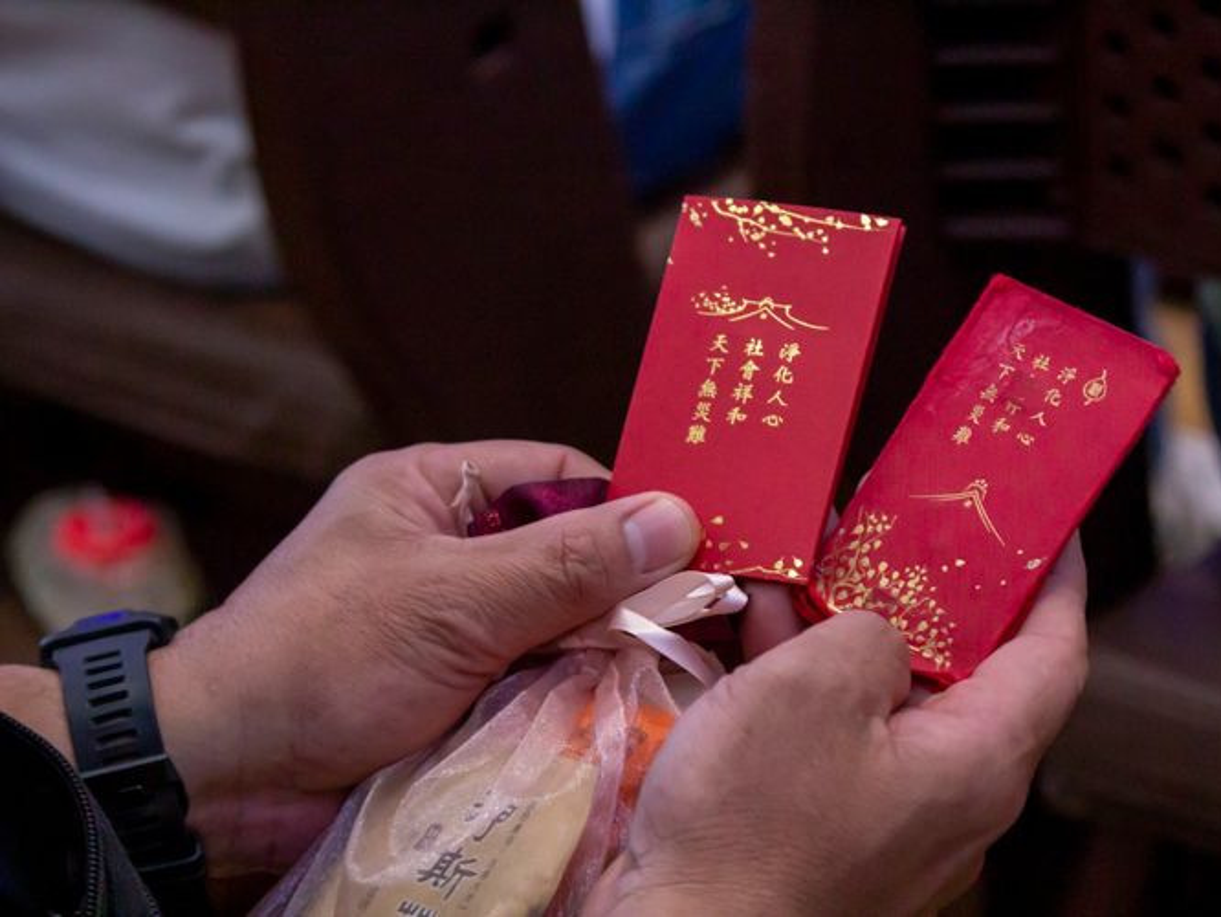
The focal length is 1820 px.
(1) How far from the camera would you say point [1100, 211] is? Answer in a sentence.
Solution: It's 0.65 m away.
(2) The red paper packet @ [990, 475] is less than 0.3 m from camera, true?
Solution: No.
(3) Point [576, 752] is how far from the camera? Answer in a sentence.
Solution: Point [576, 752] sits about 0.49 m away.
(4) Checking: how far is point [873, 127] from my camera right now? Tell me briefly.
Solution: Close to 0.67 m.
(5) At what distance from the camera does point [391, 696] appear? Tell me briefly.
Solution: Close to 0.52 m.
